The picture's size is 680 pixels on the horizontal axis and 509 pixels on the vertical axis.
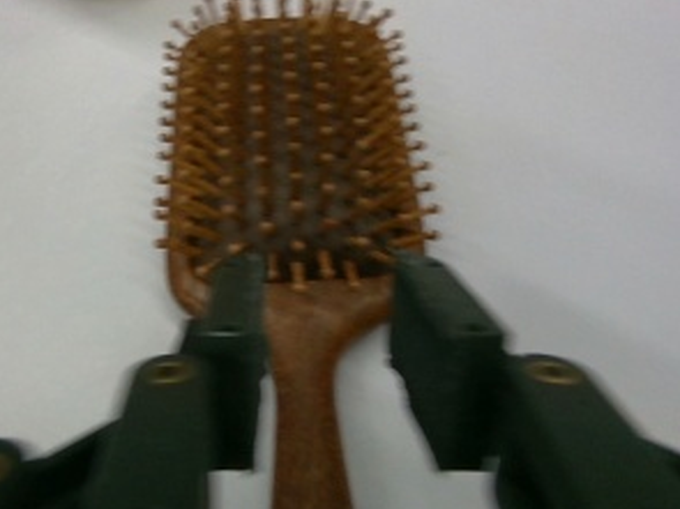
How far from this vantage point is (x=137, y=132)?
19.0cm

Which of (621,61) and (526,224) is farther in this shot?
(621,61)

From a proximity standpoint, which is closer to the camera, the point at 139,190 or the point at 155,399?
the point at 155,399

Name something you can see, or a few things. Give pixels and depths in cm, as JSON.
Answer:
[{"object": "brush", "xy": [293, 146], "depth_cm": 17.0}]

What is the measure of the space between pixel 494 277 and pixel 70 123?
0.171m

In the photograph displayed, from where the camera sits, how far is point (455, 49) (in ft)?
0.728

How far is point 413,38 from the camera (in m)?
0.223

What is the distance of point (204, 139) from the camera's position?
0.553ft

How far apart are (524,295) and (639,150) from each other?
0.265 feet

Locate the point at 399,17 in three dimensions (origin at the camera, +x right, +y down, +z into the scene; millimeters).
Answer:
(26, -106, 228)

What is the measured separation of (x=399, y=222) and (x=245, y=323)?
0.092 metres

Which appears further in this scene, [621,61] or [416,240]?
[621,61]

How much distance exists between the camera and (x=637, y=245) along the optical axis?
7.29 inches

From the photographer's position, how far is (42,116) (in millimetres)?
190

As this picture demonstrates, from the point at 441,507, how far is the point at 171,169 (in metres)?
0.132

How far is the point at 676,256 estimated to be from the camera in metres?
0.184

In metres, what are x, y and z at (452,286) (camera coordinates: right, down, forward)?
(0.019, 0.005, 0.087)

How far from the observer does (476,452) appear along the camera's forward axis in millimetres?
79
